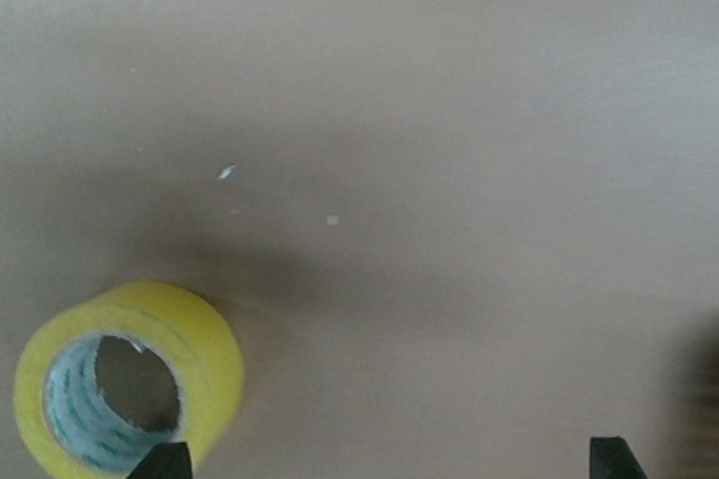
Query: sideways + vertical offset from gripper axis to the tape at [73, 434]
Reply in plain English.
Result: The alignment correction needed for the tape at [73, 434] in the tool frame is 182 millimeters to the left and 85 millimeters down.
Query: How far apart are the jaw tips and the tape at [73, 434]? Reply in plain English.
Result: The separation between the fingertips and the tape at [73, 434] measures 276 millimeters.
